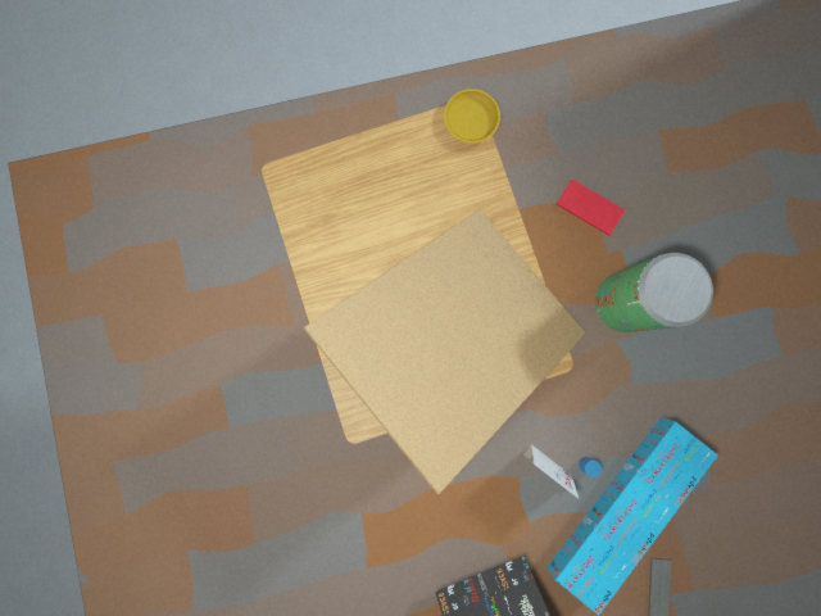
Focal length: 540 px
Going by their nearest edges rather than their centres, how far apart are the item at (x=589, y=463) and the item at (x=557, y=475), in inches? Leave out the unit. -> 0.4
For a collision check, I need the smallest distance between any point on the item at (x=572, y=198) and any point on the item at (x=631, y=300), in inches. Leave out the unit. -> 1.7
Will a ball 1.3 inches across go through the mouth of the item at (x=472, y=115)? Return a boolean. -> true
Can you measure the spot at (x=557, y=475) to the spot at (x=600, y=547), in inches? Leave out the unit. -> 3.2
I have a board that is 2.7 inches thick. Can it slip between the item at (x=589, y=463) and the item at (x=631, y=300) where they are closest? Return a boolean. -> true
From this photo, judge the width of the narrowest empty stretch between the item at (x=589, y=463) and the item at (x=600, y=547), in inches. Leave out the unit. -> 0.9
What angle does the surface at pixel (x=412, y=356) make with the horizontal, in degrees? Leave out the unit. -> 31
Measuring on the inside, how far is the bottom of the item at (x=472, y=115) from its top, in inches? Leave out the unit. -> 0.3
